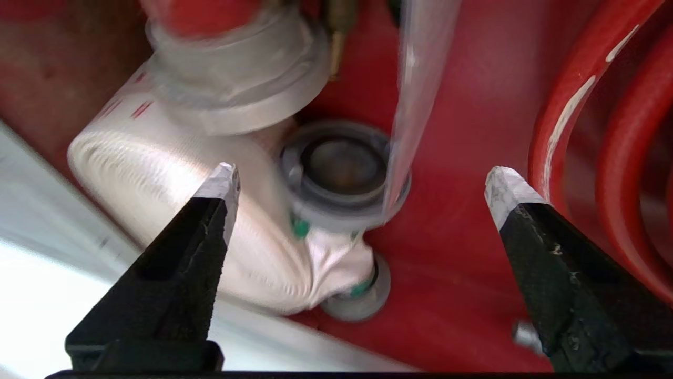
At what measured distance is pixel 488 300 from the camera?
1.475 ft

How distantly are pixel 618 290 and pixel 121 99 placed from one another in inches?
11.79

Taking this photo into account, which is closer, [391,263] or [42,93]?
[42,93]

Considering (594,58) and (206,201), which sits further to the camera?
(594,58)

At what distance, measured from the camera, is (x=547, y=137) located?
7.21 inches

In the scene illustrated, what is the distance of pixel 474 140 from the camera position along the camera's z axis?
0.281 metres

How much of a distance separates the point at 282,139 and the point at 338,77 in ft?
0.228

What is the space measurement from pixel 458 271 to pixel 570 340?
387mm

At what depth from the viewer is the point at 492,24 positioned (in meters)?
0.208

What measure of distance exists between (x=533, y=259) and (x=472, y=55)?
0.176 metres

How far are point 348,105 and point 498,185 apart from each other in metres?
0.200

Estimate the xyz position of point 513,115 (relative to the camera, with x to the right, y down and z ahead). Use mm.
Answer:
(131, -56, 252)

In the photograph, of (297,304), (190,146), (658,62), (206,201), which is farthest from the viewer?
(297,304)

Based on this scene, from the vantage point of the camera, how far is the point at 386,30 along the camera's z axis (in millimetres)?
241

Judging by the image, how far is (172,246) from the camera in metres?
0.086

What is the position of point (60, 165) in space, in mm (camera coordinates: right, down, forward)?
(-227, -21, 274)

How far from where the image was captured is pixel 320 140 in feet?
0.939

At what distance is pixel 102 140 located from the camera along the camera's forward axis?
238mm

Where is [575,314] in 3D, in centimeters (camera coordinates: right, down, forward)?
(5.5, 2.9, 7.8)

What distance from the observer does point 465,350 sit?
0.417 m

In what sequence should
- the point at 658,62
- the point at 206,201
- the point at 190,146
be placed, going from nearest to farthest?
1. the point at 206,201
2. the point at 658,62
3. the point at 190,146

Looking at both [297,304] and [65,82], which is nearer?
[65,82]

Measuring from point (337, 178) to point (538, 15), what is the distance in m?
0.168
